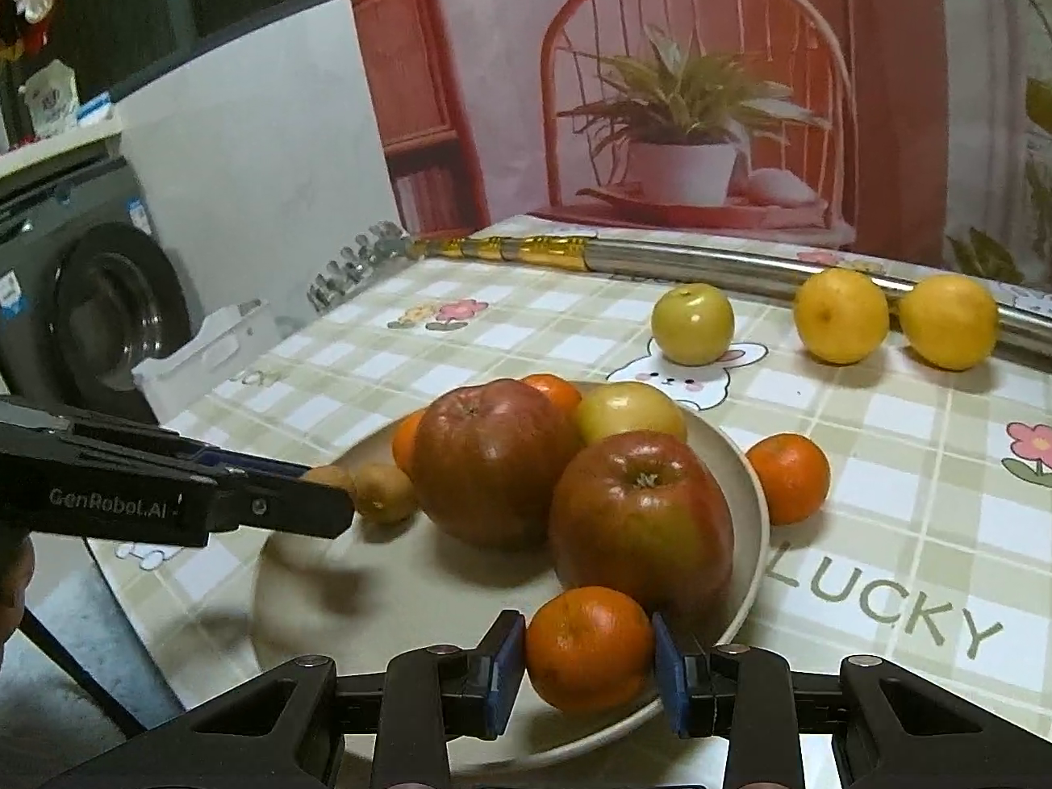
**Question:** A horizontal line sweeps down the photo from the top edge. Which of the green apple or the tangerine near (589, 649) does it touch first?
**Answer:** the green apple

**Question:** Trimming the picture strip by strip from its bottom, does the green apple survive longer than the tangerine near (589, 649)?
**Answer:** yes

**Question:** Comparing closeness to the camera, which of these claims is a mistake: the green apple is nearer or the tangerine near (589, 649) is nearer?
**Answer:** the green apple is nearer

